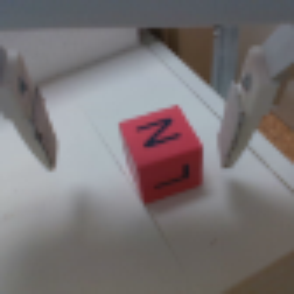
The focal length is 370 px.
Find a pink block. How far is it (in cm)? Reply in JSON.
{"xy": [166, 152], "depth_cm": 17.8}
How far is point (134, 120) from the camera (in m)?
0.193
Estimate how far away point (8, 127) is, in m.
0.251
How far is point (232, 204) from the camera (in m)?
0.198
